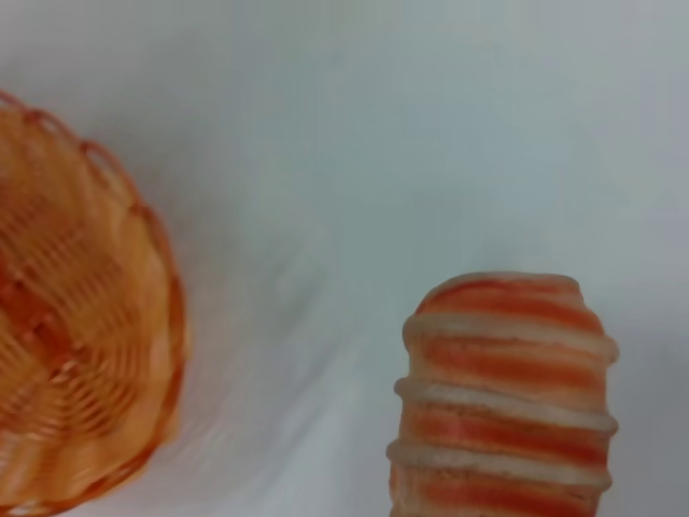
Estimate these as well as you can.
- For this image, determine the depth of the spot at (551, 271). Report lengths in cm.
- 27.1 cm
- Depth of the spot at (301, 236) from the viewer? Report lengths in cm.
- 28.5 cm
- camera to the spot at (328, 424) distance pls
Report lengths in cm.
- 26.1 cm
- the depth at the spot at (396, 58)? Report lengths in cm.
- 30.6 cm
